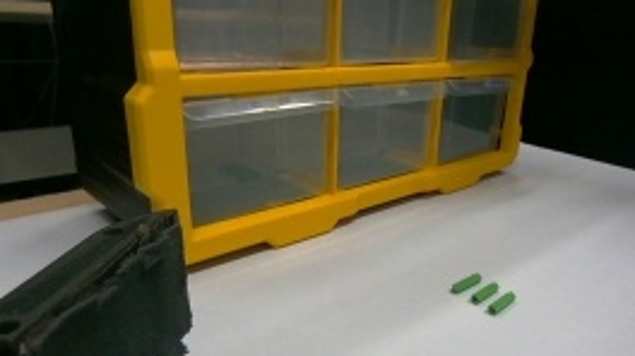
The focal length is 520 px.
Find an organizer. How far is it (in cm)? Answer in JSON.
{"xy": [294, 61], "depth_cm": 34.7}
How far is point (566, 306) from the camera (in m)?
0.323
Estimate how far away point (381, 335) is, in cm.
28.2
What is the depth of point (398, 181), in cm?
45.4
